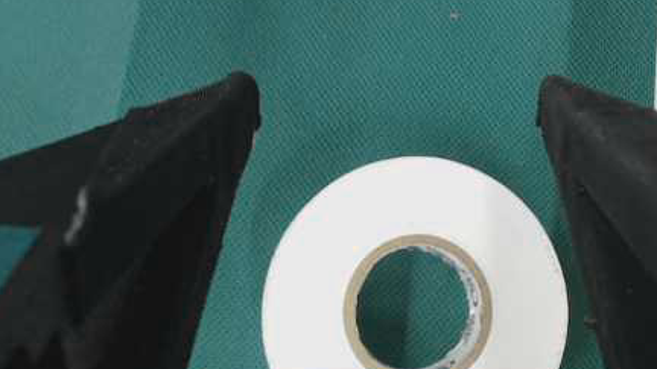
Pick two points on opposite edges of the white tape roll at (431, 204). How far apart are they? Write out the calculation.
Physical size ≈ 7.3 cm
Edges: (268, 270), (560, 270)
Size in the image = 560 - 268 = 292 px
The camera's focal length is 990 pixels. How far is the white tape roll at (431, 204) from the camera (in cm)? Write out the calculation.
Depth = focal length · physical size / size in the image = 990 · 7.3 / 292 = 24.8 cm
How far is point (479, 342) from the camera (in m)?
0.244
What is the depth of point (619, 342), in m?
0.120
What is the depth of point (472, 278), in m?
0.248
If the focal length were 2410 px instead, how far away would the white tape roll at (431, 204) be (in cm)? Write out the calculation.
Depth = focal length · physical size / size in the image = 2410 · 7.3 / 292 = 60.2 cm
